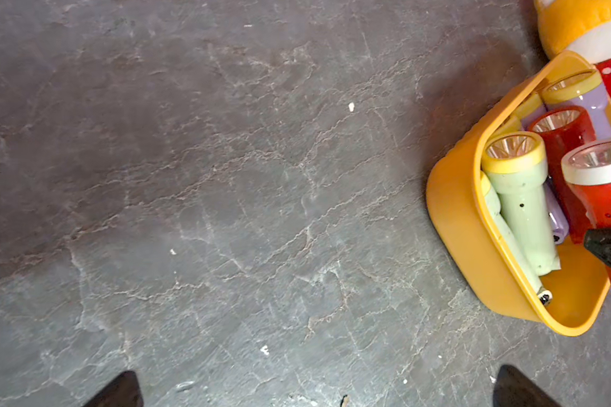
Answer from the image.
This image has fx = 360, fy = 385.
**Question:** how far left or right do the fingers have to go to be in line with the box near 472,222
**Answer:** right by 11.2cm

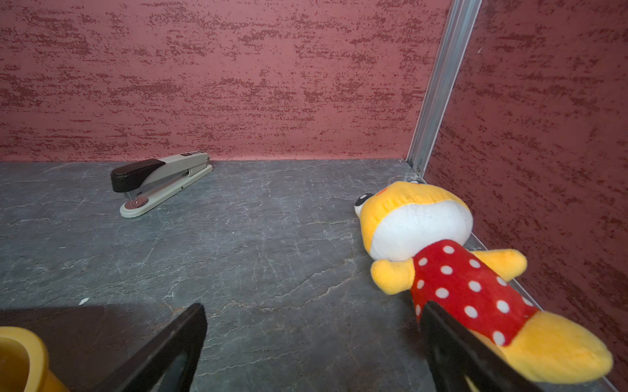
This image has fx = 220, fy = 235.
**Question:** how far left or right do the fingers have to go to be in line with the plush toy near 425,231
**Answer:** right by 10.7cm

